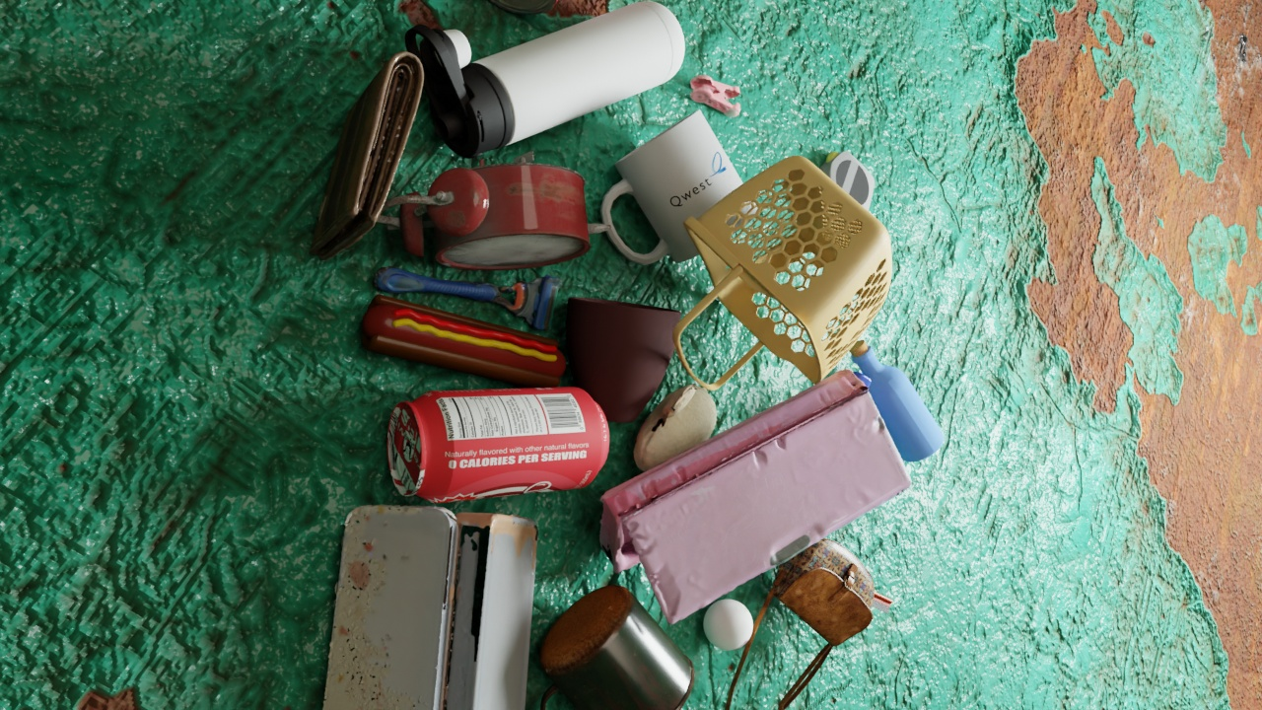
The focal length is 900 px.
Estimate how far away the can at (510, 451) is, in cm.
62.9
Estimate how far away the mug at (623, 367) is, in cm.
70.6
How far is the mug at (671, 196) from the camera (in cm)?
75.2
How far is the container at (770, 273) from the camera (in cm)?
70.6
